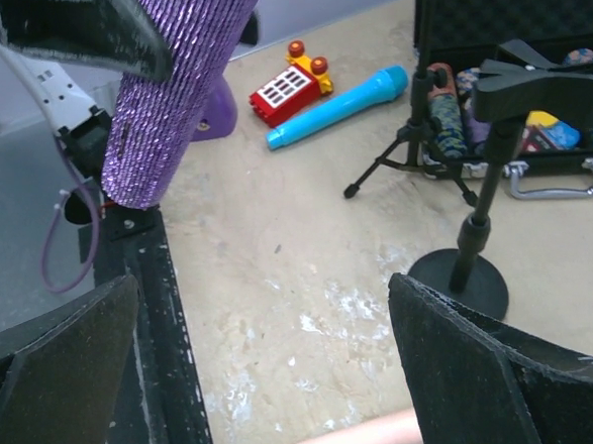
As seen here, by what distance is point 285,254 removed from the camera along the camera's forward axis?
22.53 inches

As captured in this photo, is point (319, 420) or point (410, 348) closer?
point (410, 348)

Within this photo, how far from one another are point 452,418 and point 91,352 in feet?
0.286

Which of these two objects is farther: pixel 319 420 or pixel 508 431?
pixel 319 420

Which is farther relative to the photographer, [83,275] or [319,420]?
[83,275]

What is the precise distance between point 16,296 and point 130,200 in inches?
19.17

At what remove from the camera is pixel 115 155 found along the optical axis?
0.207 m

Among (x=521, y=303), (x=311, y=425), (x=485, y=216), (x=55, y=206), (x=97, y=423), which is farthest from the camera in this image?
(x=55, y=206)

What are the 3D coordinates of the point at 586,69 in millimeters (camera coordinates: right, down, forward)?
(159, -84, 253)

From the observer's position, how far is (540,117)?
1.998 ft

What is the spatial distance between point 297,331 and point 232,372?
8.8cm

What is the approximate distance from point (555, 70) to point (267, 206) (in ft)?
1.360

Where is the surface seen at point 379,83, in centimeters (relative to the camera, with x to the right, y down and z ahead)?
(12.3, -20.8, 67.3)

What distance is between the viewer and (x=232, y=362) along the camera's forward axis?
19.69 inches

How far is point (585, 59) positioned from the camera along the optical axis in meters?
0.627

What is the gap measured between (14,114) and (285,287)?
0.659m

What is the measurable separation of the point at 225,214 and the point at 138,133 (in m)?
0.436

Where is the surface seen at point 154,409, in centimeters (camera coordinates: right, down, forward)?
(-16.0, 21.0, 47.4)

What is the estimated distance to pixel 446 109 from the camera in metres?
0.614

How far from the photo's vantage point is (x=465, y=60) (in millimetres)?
681

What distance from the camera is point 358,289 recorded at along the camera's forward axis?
0.532 meters

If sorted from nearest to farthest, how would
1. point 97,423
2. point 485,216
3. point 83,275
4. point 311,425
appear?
point 97,423, point 485,216, point 311,425, point 83,275

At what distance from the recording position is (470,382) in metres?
0.090
